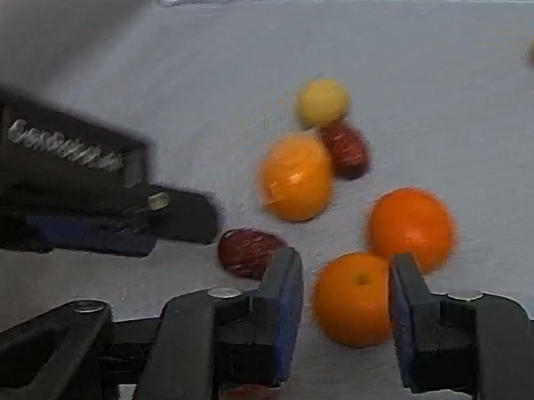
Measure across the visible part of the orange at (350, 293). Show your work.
Physical span ≈ 3.8 cm
Edges: (349, 253), (353, 348)
Span in pixels = √((353 − 349)² + (348 − 253)²) = 95 px
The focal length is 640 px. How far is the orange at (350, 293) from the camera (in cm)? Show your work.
Distance = focal length × physical span ÷ span in pixels = 640 × 3.8 ÷ 95 = 25.6 cm
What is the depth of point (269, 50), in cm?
40.2
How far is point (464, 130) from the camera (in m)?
0.325
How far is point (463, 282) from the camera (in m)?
0.264
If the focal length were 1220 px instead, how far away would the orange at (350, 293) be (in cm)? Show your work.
Distance = focal length × physical span ÷ span in pixels = 1220 × 3.8 ÷ 95 = 48.8 cm
